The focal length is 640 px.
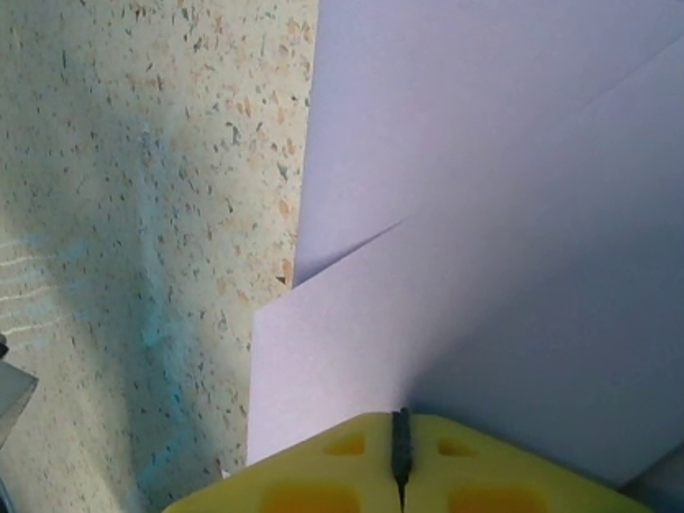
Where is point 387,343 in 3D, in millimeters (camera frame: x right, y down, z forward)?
(7, 13, 95)

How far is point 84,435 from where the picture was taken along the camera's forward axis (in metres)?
0.26

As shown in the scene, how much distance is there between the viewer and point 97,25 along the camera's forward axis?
6.87 inches

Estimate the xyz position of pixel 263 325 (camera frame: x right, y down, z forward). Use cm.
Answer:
(-1.5, 1.3, 12.6)

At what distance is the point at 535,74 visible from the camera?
0.07 metres

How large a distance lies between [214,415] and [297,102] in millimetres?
85

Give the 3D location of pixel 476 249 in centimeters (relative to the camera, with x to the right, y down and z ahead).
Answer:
(1.7, -0.1, 7.9)

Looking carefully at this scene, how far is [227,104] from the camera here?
0.13 meters

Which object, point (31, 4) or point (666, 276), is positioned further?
point (31, 4)

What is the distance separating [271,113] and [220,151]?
22 millimetres

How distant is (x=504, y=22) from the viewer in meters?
0.07

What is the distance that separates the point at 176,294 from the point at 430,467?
104 millimetres

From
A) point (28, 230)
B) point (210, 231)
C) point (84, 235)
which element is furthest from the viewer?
point (28, 230)

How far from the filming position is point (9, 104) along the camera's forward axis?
0.887 feet

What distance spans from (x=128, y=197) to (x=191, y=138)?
0.04 m

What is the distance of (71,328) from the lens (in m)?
0.25

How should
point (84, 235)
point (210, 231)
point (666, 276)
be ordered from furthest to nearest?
point (84, 235)
point (210, 231)
point (666, 276)

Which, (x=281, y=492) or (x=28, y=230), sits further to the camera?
(x=28, y=230)

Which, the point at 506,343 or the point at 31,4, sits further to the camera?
the point at 31,4

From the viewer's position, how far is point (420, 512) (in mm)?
65

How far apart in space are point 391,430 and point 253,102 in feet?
0.21

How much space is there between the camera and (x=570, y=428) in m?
0.07

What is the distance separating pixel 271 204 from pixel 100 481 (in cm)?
18.1
